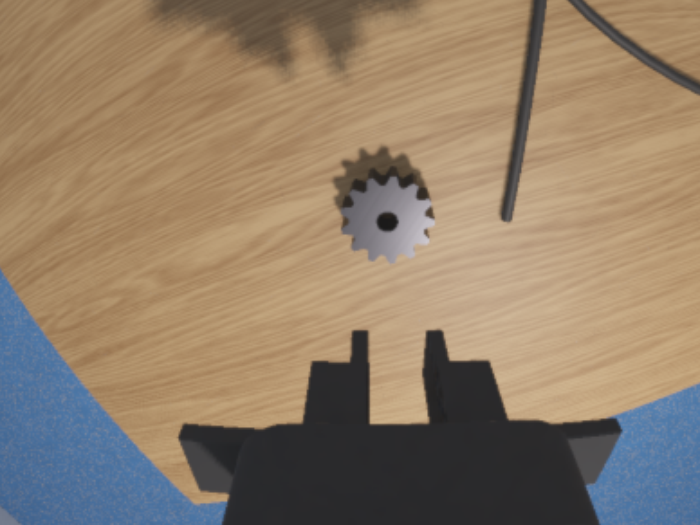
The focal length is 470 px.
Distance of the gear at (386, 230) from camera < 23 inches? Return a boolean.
True
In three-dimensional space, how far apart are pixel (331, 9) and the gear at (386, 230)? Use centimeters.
Just about 12.5 centimeters.
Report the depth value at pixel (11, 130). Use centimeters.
Maybe 26.1 centimeters.
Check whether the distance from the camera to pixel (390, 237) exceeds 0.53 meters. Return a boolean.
False
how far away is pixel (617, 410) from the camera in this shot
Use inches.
Close to 13.3 inches.
